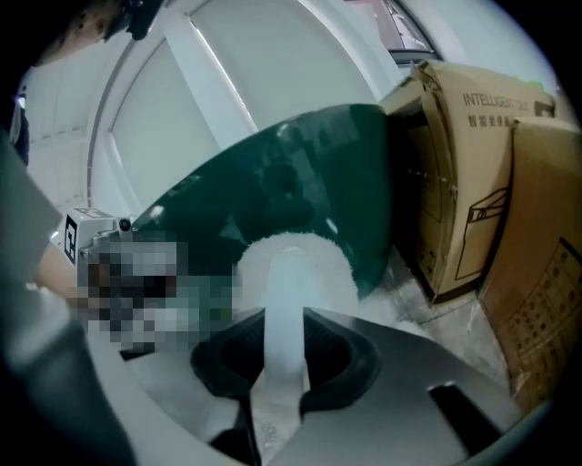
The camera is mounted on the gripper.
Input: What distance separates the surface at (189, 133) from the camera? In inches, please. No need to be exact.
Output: 29 inches
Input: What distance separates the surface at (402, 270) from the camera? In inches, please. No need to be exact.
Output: 16 inches
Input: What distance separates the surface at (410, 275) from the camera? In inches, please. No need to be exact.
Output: 15 inches
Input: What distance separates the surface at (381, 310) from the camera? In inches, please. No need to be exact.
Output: 14 inches
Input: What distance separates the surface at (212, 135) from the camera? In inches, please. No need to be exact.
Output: 29 inches
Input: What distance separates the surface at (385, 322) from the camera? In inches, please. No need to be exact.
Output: 12 inches
